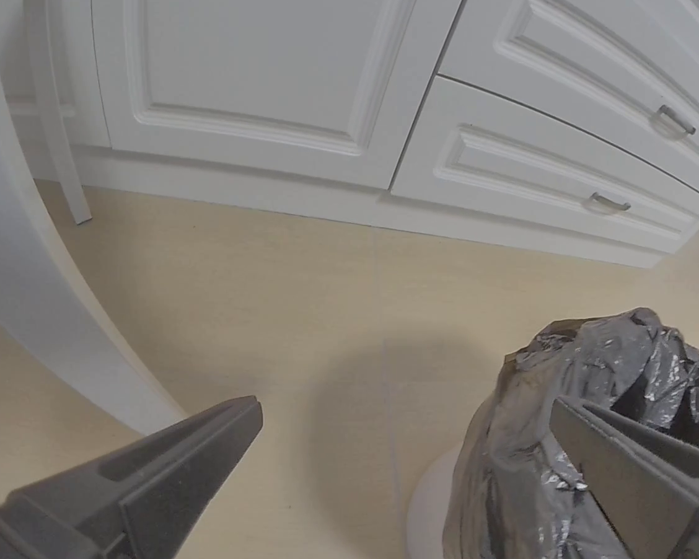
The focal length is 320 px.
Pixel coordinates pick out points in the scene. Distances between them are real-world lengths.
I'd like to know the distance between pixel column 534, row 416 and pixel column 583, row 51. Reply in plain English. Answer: The vector from pixel column 534, row 416 to pixel column 583, row 51 has a length of 16.0 inches.
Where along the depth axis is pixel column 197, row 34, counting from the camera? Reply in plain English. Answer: Along the camera's viewing axis, pixel column 197, row 34 is 10.8 inches out.
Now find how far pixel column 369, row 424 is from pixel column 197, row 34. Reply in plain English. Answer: Pixel column 197, row 34 and pixel column 369, row 424 sit about 18.0 inches from each other.
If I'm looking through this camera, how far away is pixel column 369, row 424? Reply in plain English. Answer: Relative to the camera, pixel column 369, row 424 sits at a depth of 13.3 inches.
